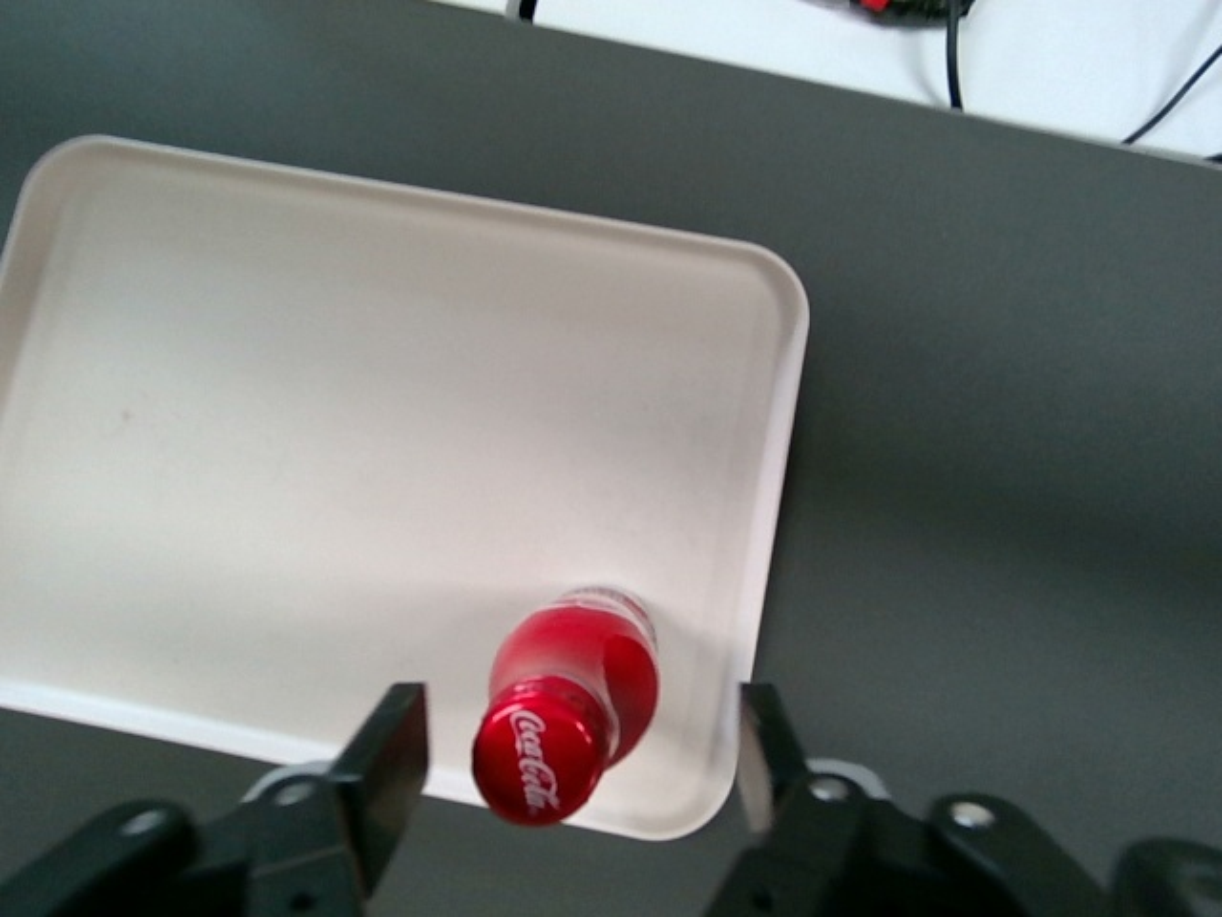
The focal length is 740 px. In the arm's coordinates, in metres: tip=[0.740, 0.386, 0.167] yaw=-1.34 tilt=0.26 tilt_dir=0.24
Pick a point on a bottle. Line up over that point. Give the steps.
Bottle: at (575, 669)
Spot straight below the gripper: (577, 700)
Gap right in the image ~ -0.002 m
Gap up in the image ~ 0.005 m
Image right, in the arm's axes = (cos(yaw), sin(yaw)) = (cos(-1.34), sin(-1.34)) = (0.229, -0.973)
Image up, in the arm's axes = (-sin(yaw), cos(yaw)) = (0.973, 0.229)
Move = gap right * image right + gap up * image up = -0.002 * (0.229, -0.973) + 0.005 * (0.973, 0.229) = (0.004, 0.003) m
Goal = tip + move = (0.740, 0.386) + (0.004, 0.003) = (0.744, 0.389) m
Distance to move = sqrt(0.004**2 + 0.003**2) = 0.005 m
Lined up before the move (within 0.02 m)? 0.005 < 0.02, so yes
